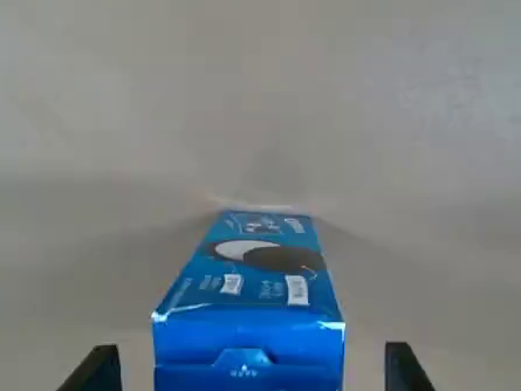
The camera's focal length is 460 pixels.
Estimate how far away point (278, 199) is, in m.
0.311
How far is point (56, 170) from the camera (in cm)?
30.8
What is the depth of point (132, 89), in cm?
30.3
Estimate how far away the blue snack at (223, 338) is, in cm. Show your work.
Physical size ≈ 6.0 cm
Endpoints: (152, 338), (344, 338)
Apparent size = 344 − 152 = 192 px
Depth = focal length × physical size ÷ apparent size = 460 × 6.0 ÷ 192 = 14.4 cm
